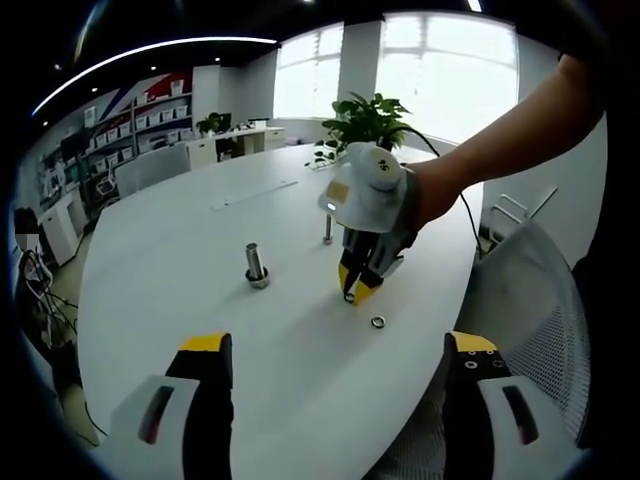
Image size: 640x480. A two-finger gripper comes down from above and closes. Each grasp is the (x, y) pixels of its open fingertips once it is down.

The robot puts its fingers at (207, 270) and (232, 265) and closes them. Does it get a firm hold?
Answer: No

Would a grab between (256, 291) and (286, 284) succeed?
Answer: No

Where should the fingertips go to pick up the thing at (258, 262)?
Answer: [[241, 267], [268, 261]]

